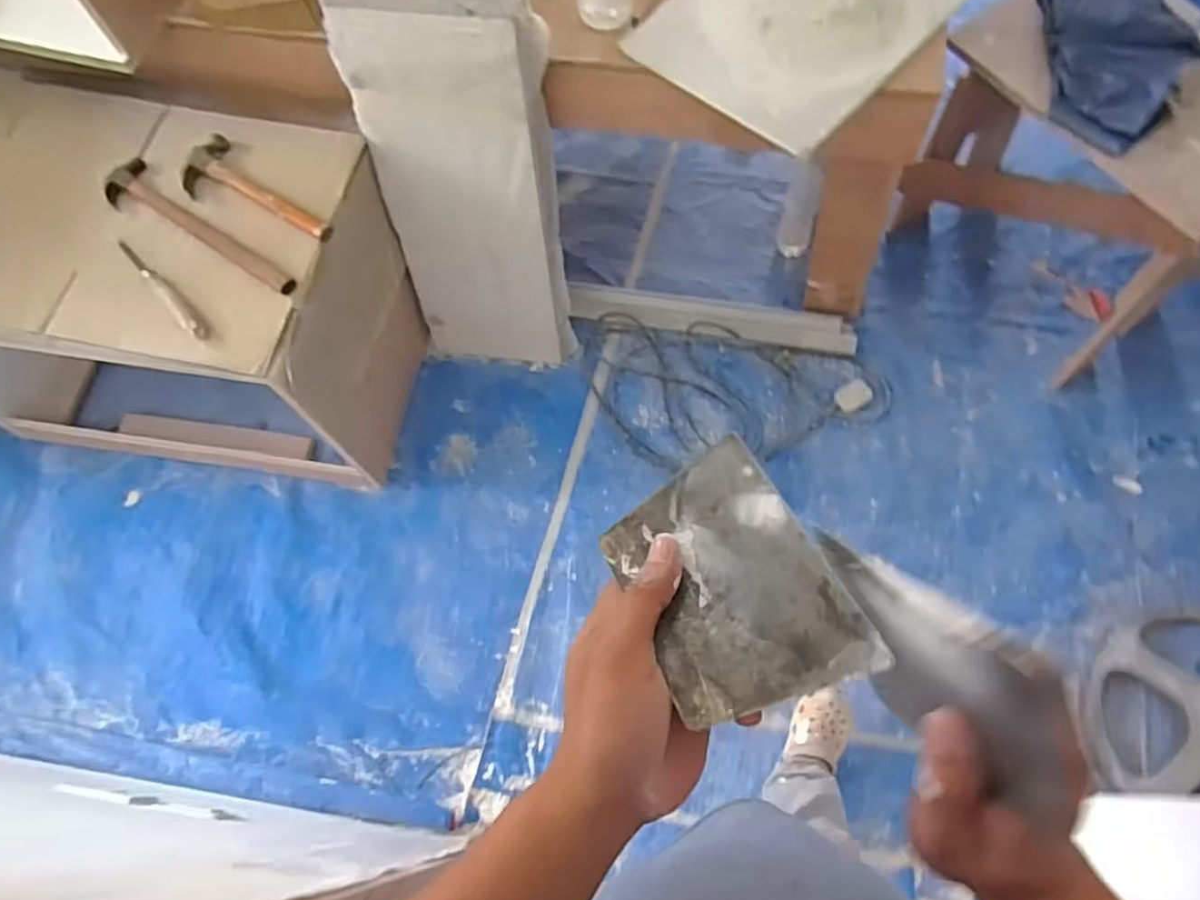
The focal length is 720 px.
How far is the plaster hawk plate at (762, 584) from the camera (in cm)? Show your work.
Endpoints: (690, 463), (833, 686)
Physical span ≈ 13.0 cm
Apparent span = √((833 - 690)² + (686 - 463)²) = 265 px
Depth = focal length · physical span / apparent span = 720 · 13.0 / 265 = 35.3 cm
